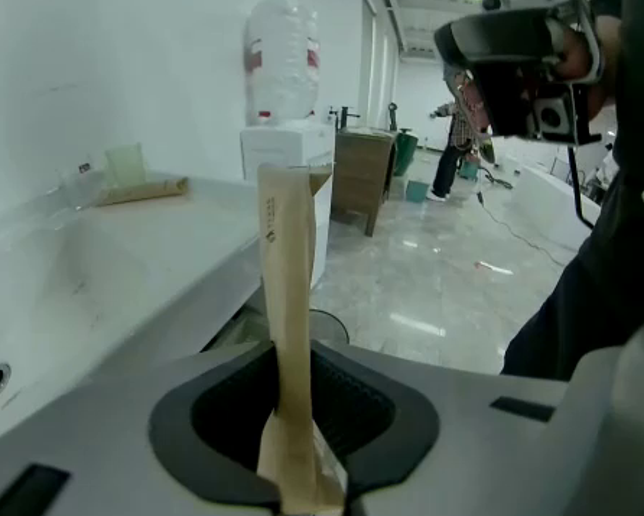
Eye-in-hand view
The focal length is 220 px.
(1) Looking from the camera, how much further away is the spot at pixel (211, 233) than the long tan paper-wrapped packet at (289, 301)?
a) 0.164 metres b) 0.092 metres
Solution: a) 0.164 metres
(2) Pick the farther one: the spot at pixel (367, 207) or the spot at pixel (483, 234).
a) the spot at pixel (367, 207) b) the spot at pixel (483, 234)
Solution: b) the spot at pixel (483, 234)
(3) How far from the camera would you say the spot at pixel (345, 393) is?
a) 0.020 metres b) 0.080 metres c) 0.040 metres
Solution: b) 0.080 metres
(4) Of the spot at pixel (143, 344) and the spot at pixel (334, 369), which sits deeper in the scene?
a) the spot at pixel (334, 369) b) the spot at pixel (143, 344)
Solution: b) the spot at pixel (143, 344)
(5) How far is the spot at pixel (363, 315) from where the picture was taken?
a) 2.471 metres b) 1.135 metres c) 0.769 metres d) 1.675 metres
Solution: b) 1.135 metres
